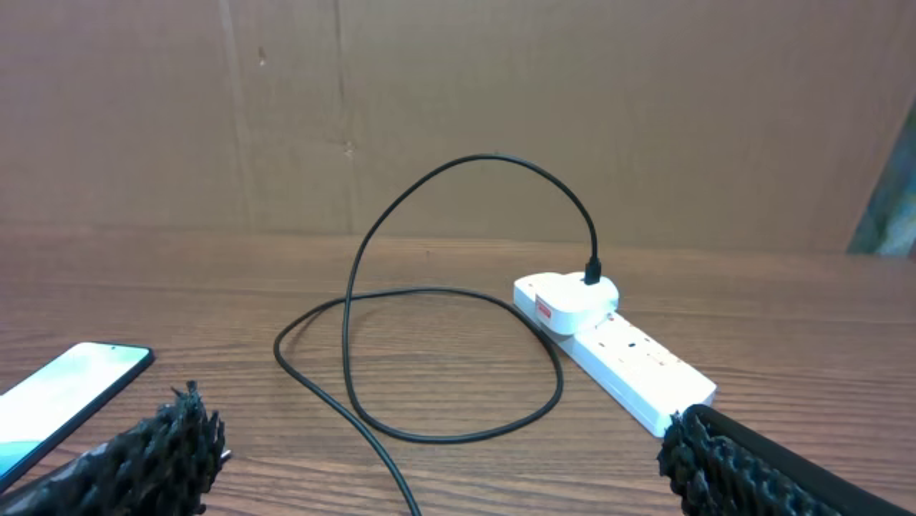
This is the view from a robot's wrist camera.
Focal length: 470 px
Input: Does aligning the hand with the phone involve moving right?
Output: No.
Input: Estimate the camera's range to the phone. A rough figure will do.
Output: Approx. 34 cm.
